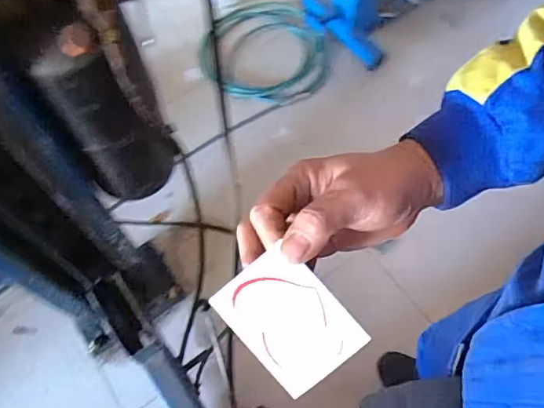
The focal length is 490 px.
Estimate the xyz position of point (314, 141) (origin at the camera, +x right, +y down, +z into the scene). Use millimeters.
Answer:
(145, -217, 1735)

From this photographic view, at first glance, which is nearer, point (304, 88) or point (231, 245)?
point (231, 245)

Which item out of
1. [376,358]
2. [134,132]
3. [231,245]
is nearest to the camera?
[134,132]

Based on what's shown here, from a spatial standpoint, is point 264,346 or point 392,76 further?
point 392,76

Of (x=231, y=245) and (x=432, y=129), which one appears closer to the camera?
(x=432, y=129)

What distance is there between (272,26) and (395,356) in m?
1.258

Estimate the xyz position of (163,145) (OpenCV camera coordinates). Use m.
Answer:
(-0.189, -0.101, 0.844)

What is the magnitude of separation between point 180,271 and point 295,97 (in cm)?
73.0

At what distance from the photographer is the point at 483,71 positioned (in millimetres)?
343

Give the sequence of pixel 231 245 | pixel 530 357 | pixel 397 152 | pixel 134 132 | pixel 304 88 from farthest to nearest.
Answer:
pixel 304 88
pixel 231 245
pixel 134 132
pixel 397 152
pixel 530 357

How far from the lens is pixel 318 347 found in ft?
0.974

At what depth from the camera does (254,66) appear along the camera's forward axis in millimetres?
1752

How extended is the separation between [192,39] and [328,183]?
66.81 inches

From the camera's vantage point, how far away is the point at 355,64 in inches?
71.44

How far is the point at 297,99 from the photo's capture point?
1.750 meters

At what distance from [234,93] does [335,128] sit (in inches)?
15.09

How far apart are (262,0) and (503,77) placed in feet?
6.058

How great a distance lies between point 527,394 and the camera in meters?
0.269

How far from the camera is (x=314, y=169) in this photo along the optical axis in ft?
1.066

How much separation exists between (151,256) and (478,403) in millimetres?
1261

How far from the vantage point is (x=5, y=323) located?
1329 mm

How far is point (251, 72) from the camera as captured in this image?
5.677 feet

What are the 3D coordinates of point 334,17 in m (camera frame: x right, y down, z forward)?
(0.213, -0.650, 1.743)
